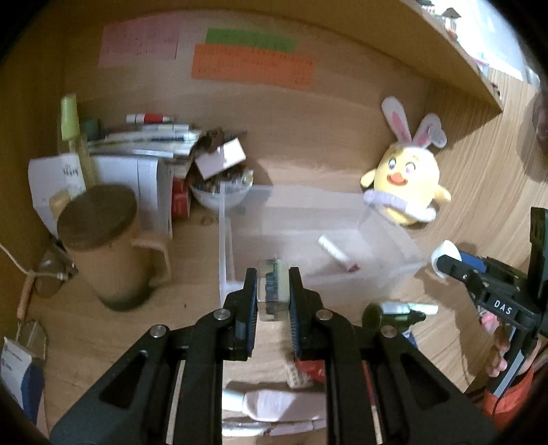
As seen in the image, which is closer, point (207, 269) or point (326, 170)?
point (207, 269)

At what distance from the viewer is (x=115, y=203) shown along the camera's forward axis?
15.3cm

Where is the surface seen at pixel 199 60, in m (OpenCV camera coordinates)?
(-0.119, -0.259, 0.250)

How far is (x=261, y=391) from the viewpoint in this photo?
5.56 inches

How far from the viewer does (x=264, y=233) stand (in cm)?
32.9

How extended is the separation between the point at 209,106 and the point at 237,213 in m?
0.191

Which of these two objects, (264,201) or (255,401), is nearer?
(255,401)

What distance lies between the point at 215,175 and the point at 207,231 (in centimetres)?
8.8

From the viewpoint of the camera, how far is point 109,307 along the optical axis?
6.88 inches

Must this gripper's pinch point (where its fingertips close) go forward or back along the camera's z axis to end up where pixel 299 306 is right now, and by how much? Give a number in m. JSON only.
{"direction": "back", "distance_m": 0.048}

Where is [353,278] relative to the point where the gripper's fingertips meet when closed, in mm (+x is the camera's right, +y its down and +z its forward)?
(80, 21, 62)

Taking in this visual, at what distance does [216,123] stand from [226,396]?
38.0cm

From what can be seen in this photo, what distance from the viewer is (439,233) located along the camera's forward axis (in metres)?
0.383

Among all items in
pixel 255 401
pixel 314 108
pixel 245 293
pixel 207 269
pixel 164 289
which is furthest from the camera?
pixel 314 108

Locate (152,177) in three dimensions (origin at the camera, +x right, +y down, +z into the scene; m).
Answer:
(-0.130, -0.048, 0.197)

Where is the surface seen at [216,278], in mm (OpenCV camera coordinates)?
(-71, 72, 252)

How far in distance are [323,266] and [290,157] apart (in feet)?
0.748

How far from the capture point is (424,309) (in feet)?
0.802

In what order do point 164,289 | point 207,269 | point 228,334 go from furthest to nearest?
point 207,269 → point 164,289 → point 228,334

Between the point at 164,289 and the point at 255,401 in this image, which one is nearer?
the point at 255,401

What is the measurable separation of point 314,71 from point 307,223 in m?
0.278

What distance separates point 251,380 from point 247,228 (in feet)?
0.727

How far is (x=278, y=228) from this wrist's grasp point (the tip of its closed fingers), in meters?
0.213

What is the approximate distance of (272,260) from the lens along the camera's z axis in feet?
0.364

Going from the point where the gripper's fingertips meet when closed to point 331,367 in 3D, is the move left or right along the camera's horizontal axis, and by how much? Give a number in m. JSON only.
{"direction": "right", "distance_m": 0.017}

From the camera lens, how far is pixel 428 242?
0.394 metres

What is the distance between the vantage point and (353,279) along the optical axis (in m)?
0.195
